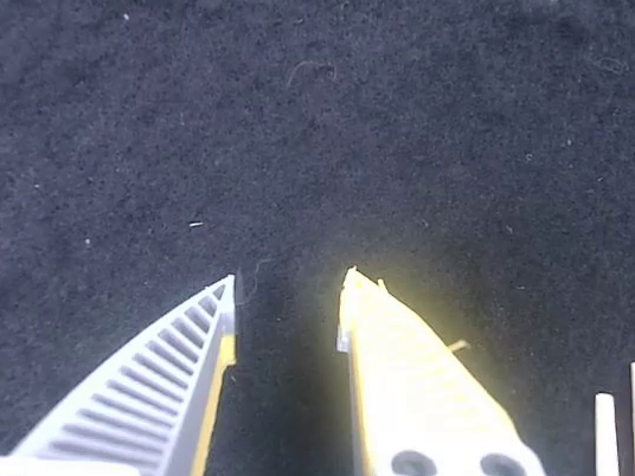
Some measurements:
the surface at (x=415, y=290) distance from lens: 14.9 cm.
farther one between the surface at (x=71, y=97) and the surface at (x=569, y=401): The surface at (x=569, y=401).
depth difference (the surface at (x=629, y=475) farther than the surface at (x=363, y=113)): 2.2 cm.
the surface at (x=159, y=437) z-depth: 8.3 cm.
